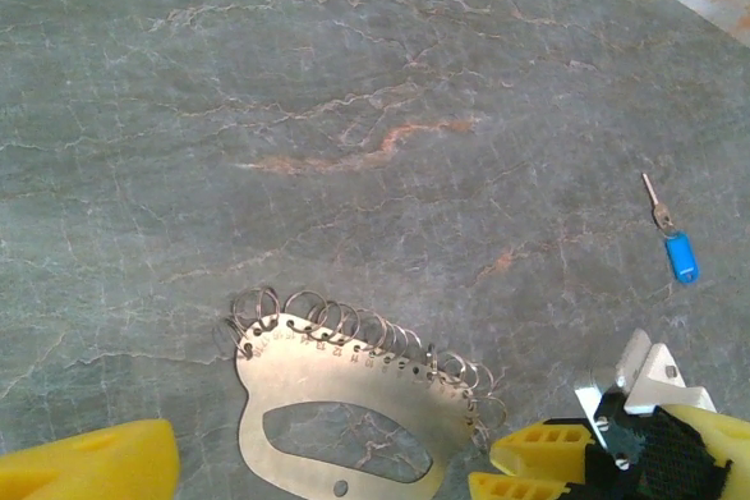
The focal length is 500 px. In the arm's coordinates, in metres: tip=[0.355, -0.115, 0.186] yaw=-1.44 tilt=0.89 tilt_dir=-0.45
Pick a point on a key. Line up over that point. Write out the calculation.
Key: at (677, 246)
Going straight down, the gripper lands at: (209, 399)
Gap right in the picture ~ 0.391 m
Gap up in the picture ~ 0.120 m
Picture right, in the arm's axes = (cos(yaw), sin(yaw)) = (cos(-1.44), sin(-1.44)) = (0.130, -0.991)
Picture up, in the arm's axes = (-sin(yaw), cos(yaw)) = (0.991, 0.130)
Move = gap right * picture right + gap up * picture up = 0.391 * (0.130, -0.991) + 0.120 * (0.991, 0.130) = (0.170, -0.372) m
Target = tip + move = (0.355, -0.115) + (0.170, -0.372) = (0.525, -0.487) m
Distance to move = sqrt(0.170**2 + (-0.372)**2) = 0.409 m
Lined up already (within 0.02 m)? 0.409 >= 0.02, so no
